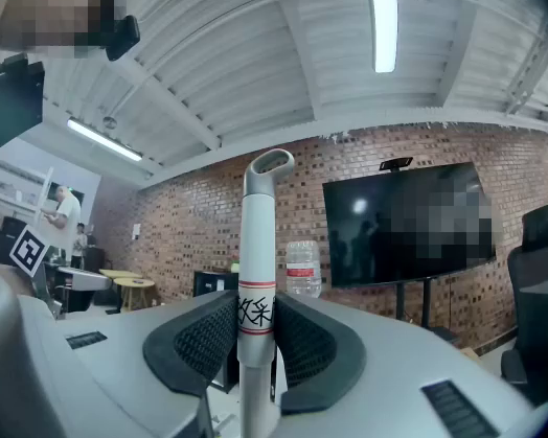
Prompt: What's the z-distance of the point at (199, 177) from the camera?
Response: 215.4 centimeters

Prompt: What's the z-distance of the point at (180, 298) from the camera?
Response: 180.6 centimeters

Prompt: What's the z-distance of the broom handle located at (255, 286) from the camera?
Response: 9.5 centimeters

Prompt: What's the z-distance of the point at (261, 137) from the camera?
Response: 193.1 centimeters

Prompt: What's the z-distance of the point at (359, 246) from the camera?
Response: 97.6 centimeters

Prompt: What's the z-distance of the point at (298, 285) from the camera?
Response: 107.8 centimeters

